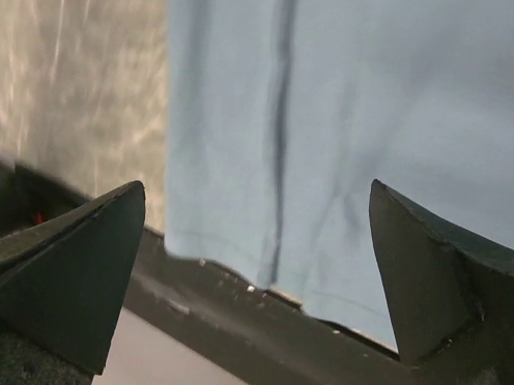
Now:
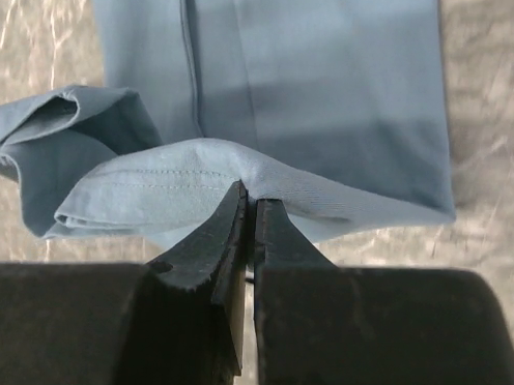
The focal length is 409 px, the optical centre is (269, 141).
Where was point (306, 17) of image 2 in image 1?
out of view
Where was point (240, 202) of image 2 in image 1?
on the gripper
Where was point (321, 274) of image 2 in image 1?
on the gripper
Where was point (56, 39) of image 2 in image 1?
out of view
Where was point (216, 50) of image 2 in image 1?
out of view
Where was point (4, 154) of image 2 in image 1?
moved
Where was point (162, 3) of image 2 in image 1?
out of view
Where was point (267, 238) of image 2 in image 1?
on the gripper
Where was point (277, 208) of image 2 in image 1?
on the gripper
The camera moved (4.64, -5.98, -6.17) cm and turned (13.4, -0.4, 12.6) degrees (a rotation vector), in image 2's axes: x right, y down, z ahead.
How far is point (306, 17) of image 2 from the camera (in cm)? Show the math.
Same point in image 1: out of view, so can't triangulate
Depth ≈ 27.1 cm
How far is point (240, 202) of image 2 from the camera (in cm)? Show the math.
Same point in image 1: it moves with the camera, so can't triangulate
Depth ≈ 12.0 cm
